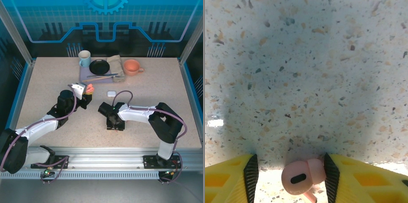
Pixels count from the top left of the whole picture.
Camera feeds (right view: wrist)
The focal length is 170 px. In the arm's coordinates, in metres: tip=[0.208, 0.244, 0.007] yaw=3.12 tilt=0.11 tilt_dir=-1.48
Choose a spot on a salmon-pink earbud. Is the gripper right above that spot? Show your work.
Salmon-pink earbud: at (301, 178)
Going straight down, the gripper lands at: (290, 162)
Gap right in the picture: about 0.006 m
Gap up in the picture: about -0.001 m
Picture right, in the arm's axes = (cos(yaw), sin(yaw)) = (cos(3.12), sin(3.12)) = (-1.000, 0.022)
Picture up, in the arm's axes = (-sin(yaw), cos(yaw)) = (-0.022, -1.000)
Move = gap right * picture right + gap up * picture up = 0.006 * (-1.000, 0.022) + (-0.001) * (-0.022, -1.000) = (-0.006, 0.001) m
Target = tip + move = (0.208, 0.244) + (-0.006, 0.001) = (0.202, 0.245) m
Distance to move = sqrt((-0.006)^2 + 0.001^2) = 0.006 m
Lined up (within 0.02 m)? 0.006 < 0.02, so yes
